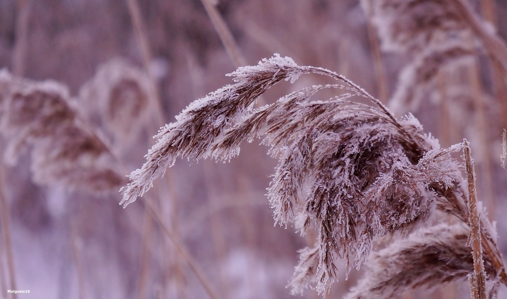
[request] What distance separates the dried reed seed head near (208, 121) from the camera? I need it in inches. Tell me briefly.
[reply] The depth is 9.5 inches.
[request] Measure pixel (330, 238) to the dried reed seed head near (208, 121), straight line. I need it in inches. Tell me briefly.
[reply] It's about 3.3 inches.
[request] Please report the distance between the lens and pixel (305, 170). I need it in inches. Tell me briefly.
[reply] Roughly 10.1 inches from the viewpoint.
[request] Estimate the camera's range to pixel (312, 200). I need it in inches. Tell me briefly.
[reply] It's roughly 9.7 inches from the lens.
[request] What distance separates pixel (308, 143) from pixel (312, 200)? I need it in inches. Tell me briefly.
[reply] Estimated: 1.2 inches.
